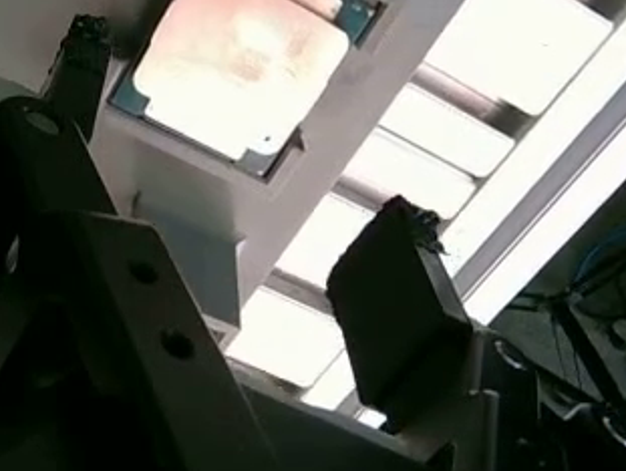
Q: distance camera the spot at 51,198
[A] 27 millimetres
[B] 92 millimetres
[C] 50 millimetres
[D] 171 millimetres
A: B
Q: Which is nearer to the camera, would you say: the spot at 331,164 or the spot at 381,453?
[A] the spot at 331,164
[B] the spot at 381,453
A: B
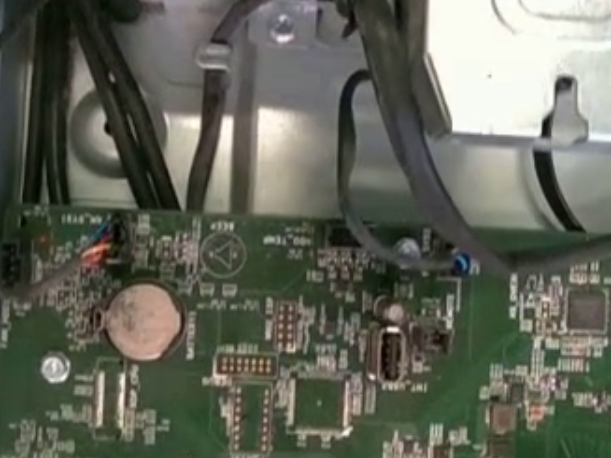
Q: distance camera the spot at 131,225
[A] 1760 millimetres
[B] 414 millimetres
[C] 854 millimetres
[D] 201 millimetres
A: D
